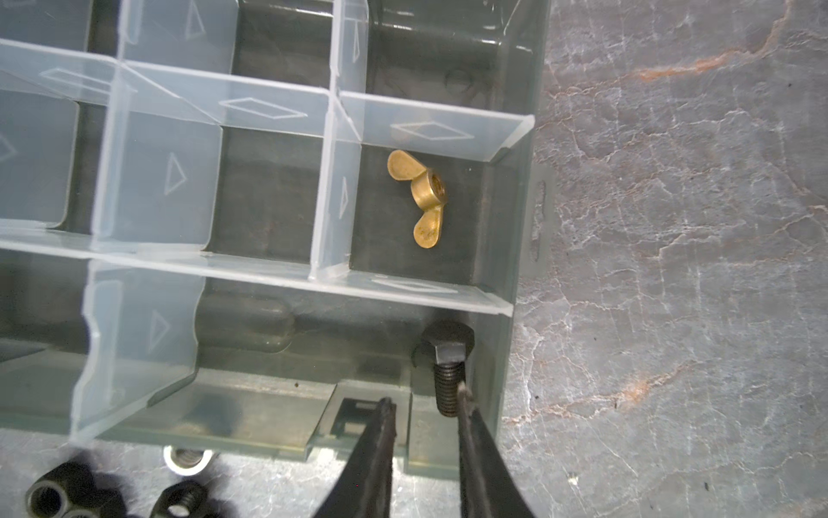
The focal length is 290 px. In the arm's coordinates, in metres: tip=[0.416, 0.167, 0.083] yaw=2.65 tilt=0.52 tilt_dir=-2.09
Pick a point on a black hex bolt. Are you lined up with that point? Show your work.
Black hex bolt: pixel (448, 358)
Spot straight below the gripper: (425, 359)
Error right in the image ~ 0.009 m
Error up in the image ~ 0.007 m
Image right, in the arm's axes = (cos(yaw), sin(yaw)) = (cos(2.65), sin(2.65)) = (-0.882, 0.472)
Image up, in the arm's axes = (-sin(yaw), cos(yaw)) = (-0.472, -0.882)
Move = error right * image right + error up * image up = 0.009 * (-0.882, 0.472) + 0.007 * (-0.472, -0.882) = (-0.011, -0.002) m
New position = tip + move = (0.416, 0.167) + (-0.011, -0.002) = (0.405, 0.165) m
Length of the move = sqrt((-0.011)**2 + (-0.002)**2) = 0.011 m
Lined up (within 0.02 m)? 0.011 < 0.02, so yes
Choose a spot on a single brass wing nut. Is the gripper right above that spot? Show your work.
Single brass wing nut: pixel (421, 197)
Spot straight below the gripper: (425, 359)
Error right in the image ~ -0.004 m
Error up in the image ~ 0.078 m
Image right, in the arm's axes = (cos(yaw), sin(yaw)) = (cos(2.65), sin(2.65)) = (-0.882, 0.472)
Image up, in the arm's axes = (-sin(yaw), cos(yaw)) = (-0.472, -0.882)
Move = error right * image right + error up * image up = -0.004 * (-0.882, 0.472) + 0.078 * (-0.472, -0.882) = (-0.033, -0.071) m
New position = tip + move = (0.416, 0.167) + (-0.033, -0.071) = (0.383, 0.096) m
Length of the move = sqrt((-0.033)**2 + (-0.071)**2) = 0.078 m
Lined up (within 0.02 m)? 0.078 >= 0.02, so no
